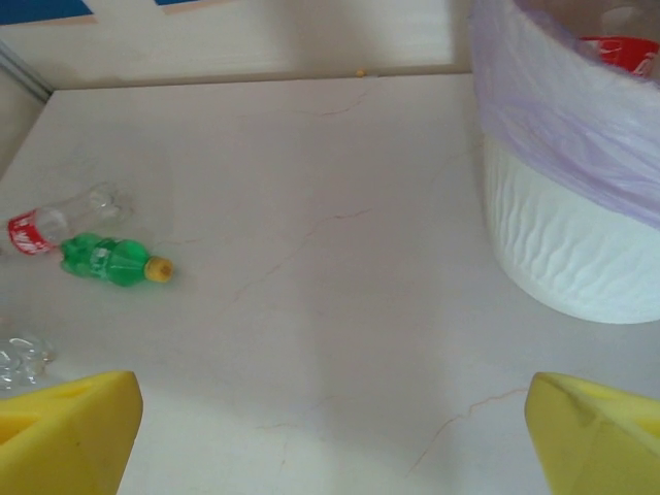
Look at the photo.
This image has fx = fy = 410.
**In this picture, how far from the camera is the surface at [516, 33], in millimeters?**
Roughly 172 millimeters.

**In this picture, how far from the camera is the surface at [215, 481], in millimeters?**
Roughly 413 millimeters.

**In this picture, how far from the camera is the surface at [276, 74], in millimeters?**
Roughly 648 millimeters.

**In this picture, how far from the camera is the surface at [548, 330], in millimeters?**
Roughly 386 millimeters.

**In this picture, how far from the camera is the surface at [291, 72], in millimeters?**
Roughly 638 millimeters.

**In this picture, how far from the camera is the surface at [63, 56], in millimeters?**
Roughly 725 millimeters.

